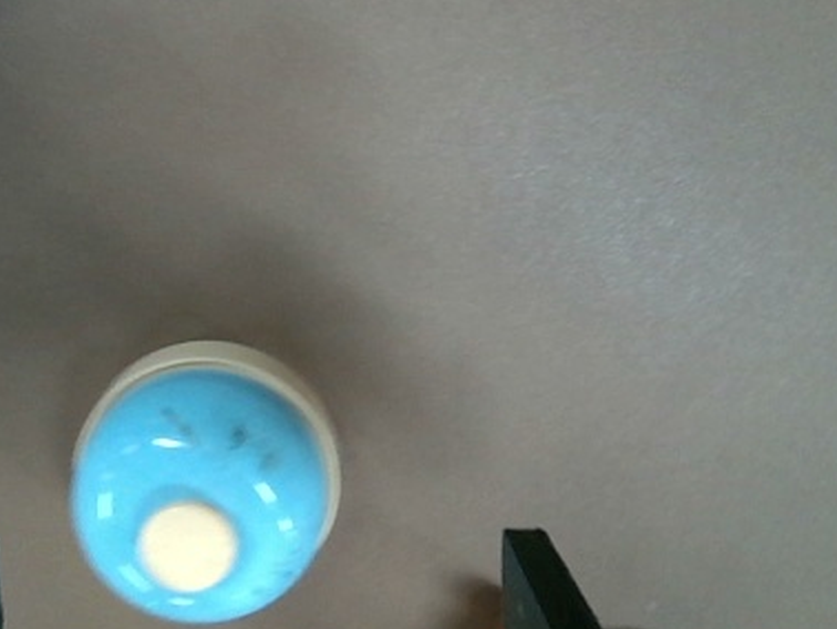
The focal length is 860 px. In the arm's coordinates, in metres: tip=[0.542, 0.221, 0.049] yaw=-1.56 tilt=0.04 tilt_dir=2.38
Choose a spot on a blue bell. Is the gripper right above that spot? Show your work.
Blue bell: at (200, 477)
Spot straight below the gripper: (256, 507)
Offset right in the picture ≈ -0.012 m
Offset up in the picture ≈ 0.006 m
Picture right, in the arm's axes = (cos(yaw), sin(yaw)) = (cos(-1.56), sin(-1.56)) = (0.011, -1.000)
Picture up, in the arm's axes = (-sin(yaw), cos(yaw)) = (1.000, 0.011)
Move = offset right × picture right + offset up × picture up = -0.012 × (0.011, -1.000) + 0.006 × (1.000, 0.011) = (0.006, 0.012) m
Goal = tip + move = (0.542, 0.221) + (0.006, 0.012) = (0.548, 0.233) m
Length of the move = √(0.006² + 0.012²) = 0.013 m
Lined up (within 0.02 m)? 0.013 < 0.02, so yes
